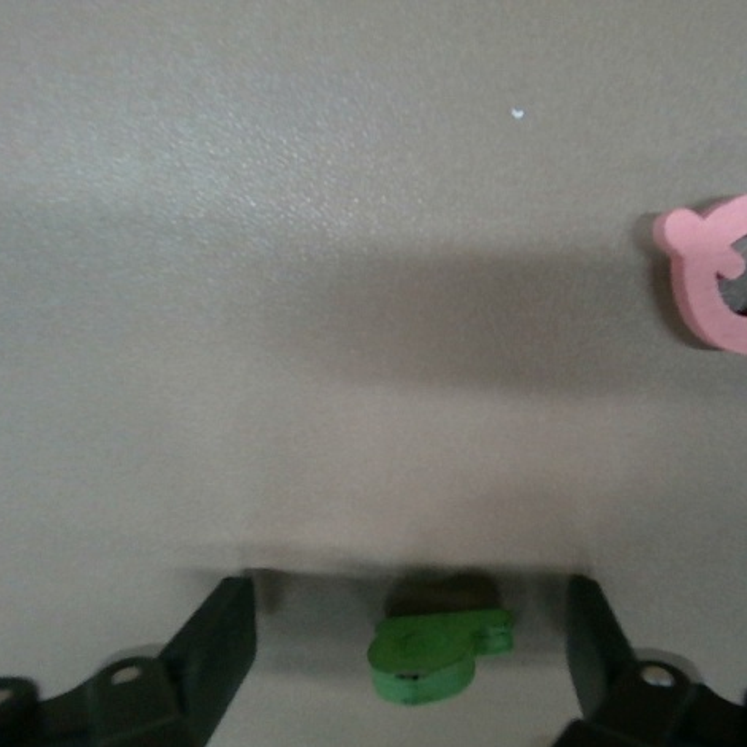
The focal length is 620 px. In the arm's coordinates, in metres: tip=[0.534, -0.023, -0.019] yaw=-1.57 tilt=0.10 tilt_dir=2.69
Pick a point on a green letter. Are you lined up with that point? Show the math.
Green letter: at (439, 657)
Spot straight below the gripper: (409, 621)
Error right in the picture ≈ 0.009 m
Error up in the picture ≈ 0.009 m (measured parallel to the ground, though from here the point appears below the landing spot)
Picture right, in the arm's axes = (cos(yaw), sin(yaw)) = (cos(-1.57), sin(-1.57)) = (0.001, -1.000)
Picture up, in the arm's axes = (-sin(yaw), cos(yaw)) = (1.000, 0.001)
Move = error right × picture right + error up × picture up = 0.009 × (0.001, -1.000) + 0.009 × (1.000, 0.001) = (0.009, -0.009) m
Goal = tip + move = (0.534, -0.023) + (0.009, -0.009) = (0.543, -0.032) m
Distance to move = √(0.009² + (-0.009)²) = 0.013 m
Lined up (within 0.02 m)? 0.013 < 0.02, so yes
